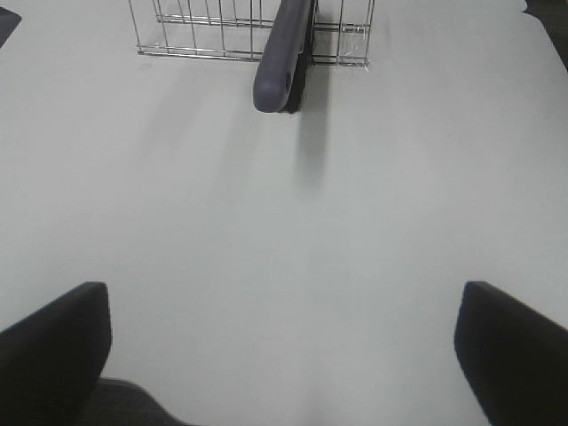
tool-frame up/down offset to the brush at (287, 59)	Up 2 inches.
jaw tips to the brush at (287, 59) forward along the approach axis	11 inches.
